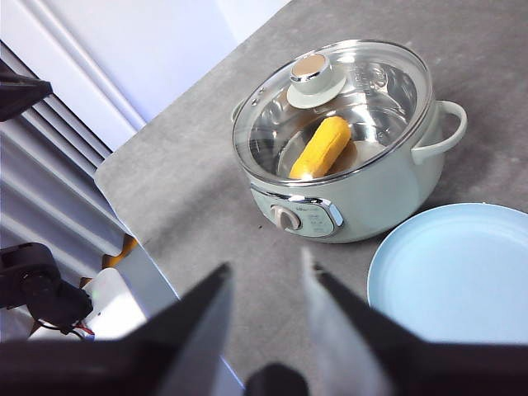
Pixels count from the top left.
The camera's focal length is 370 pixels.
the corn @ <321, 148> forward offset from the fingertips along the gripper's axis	347 mm.
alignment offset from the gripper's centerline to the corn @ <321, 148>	65 mm right, 41 mm down.
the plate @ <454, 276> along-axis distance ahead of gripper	217 mm.
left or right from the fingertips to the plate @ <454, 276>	Right.
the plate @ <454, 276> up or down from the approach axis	Down.
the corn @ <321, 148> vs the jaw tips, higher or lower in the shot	Higher.
